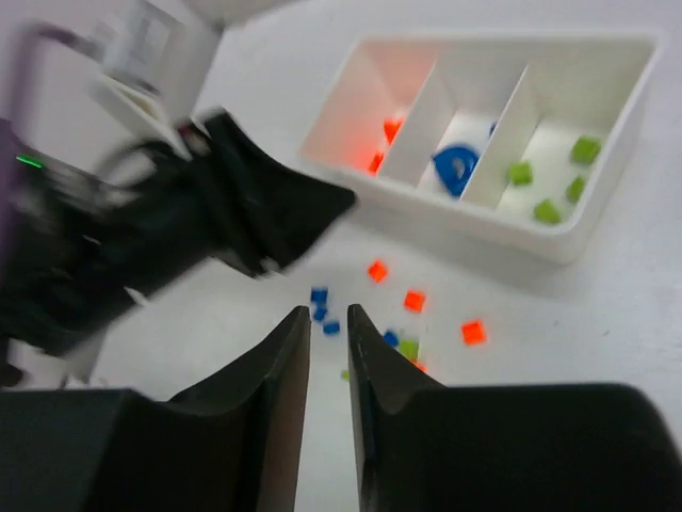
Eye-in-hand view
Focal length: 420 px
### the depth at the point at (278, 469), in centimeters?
7.5 cm

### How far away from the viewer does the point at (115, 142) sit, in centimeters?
74.7 cm

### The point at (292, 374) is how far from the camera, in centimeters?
9.5 cm

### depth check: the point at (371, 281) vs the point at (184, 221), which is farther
the point at (371, 281)

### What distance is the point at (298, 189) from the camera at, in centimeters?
26.7 cm

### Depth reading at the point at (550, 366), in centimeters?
30.4 cm

